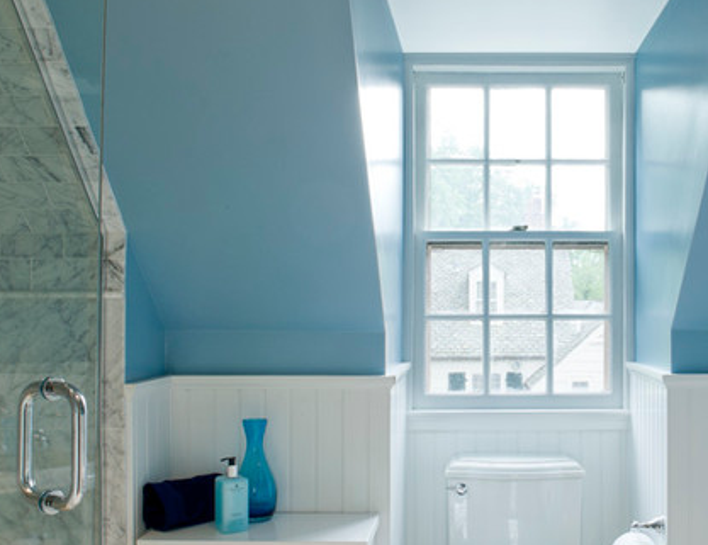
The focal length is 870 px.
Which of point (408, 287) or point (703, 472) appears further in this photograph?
point (408, 287)

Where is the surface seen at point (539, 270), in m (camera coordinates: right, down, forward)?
(0.66, -0.01, 3.03)

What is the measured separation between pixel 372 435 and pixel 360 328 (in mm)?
307

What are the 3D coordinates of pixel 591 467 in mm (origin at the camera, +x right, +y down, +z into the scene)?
(814, 665, 2868)

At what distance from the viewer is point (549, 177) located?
305cm

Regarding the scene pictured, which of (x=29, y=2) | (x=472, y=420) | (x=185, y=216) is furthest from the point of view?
(x=472, y=420)

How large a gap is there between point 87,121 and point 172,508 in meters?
1.04

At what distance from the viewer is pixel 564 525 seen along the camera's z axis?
2.61 m

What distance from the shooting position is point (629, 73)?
9.66 feet

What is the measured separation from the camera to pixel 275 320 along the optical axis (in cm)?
256

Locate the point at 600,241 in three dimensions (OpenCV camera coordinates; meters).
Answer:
(0.88, -0.11, 2.99)

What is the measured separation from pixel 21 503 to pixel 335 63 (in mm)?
1104

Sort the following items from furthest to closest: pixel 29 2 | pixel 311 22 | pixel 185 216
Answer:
pixel 185 216
pixel 311 22
pixel 29 2

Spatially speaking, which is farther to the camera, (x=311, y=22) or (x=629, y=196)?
(x=629, y=196)

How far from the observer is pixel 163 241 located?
2.42 m

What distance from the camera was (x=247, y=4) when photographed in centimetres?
194

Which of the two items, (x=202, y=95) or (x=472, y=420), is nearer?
(x=202, y=95)

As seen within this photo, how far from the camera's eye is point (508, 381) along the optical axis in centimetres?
302

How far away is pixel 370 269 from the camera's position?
241 cm

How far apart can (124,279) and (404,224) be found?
3.33 ft

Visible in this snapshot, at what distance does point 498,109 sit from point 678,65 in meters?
0.83

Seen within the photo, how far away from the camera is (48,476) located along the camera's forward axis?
1.63 metres

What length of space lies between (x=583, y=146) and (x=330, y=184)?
1.19 metres
